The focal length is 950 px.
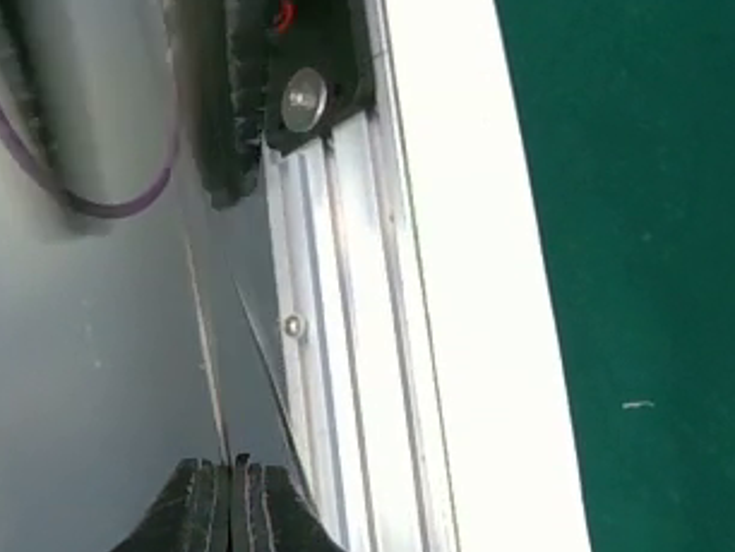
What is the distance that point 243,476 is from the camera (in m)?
0.13

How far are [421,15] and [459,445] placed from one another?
0.602ft

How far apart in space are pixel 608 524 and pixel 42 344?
0.45m

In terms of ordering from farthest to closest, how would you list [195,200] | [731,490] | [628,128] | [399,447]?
[195,200] > [399,447] > [628,128] > [731,490]

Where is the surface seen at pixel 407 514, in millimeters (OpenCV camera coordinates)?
(16, 99, 392)

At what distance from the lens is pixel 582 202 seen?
35.1 cm

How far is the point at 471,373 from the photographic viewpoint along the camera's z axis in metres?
0.38

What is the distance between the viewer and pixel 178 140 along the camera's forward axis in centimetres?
54.5

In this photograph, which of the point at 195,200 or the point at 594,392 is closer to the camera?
the point at 594,392

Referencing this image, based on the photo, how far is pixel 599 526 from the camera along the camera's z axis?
32.9cm

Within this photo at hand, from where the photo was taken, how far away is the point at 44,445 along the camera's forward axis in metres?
0.63

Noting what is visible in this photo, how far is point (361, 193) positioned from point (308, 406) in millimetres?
101

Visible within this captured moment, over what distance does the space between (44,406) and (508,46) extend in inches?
16.44

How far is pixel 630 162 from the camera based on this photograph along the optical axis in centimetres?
34.0

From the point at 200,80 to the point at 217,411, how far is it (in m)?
0.38

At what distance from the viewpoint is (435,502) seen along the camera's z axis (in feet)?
1.25

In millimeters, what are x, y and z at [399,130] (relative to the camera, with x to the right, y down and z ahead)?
(13, -62, 422)

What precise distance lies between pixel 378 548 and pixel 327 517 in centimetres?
3.3

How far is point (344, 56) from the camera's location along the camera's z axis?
44.2 centimetres

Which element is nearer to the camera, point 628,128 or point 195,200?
point 628,128

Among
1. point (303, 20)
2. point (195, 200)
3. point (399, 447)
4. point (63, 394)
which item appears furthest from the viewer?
point (63, 394)

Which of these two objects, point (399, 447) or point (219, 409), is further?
point (219, 409)

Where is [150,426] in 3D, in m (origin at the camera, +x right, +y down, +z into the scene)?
(-0.126, 0.087, 0.537)
